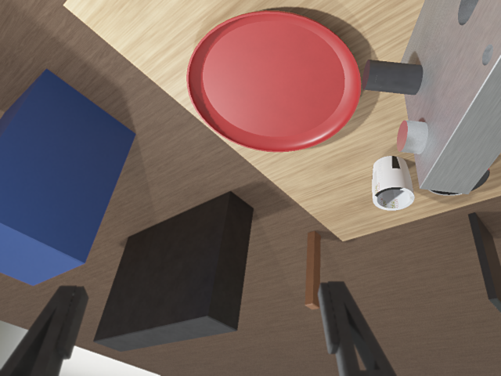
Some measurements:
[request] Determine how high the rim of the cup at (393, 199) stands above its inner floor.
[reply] 5.0 centimetres
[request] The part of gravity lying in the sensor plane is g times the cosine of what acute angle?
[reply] 37°
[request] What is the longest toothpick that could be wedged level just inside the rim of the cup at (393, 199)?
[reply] 4.0 centimetres
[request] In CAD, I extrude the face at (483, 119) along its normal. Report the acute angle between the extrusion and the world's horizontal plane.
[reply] 90°
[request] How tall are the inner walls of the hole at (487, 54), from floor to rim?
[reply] 0.3 centimetres
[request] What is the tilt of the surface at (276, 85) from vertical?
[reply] 90°
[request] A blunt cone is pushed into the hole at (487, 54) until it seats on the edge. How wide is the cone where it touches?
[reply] 1.2 centimetres
